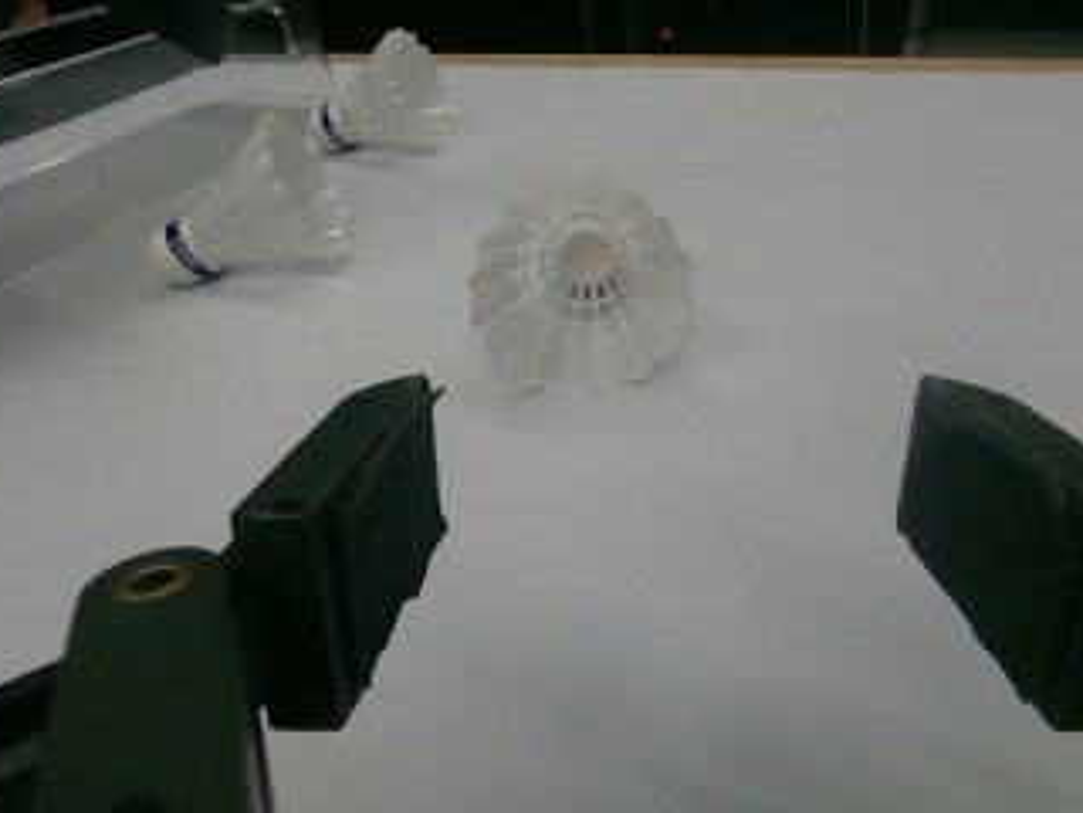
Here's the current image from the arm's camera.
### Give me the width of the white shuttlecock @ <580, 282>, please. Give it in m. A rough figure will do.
0.06 metres

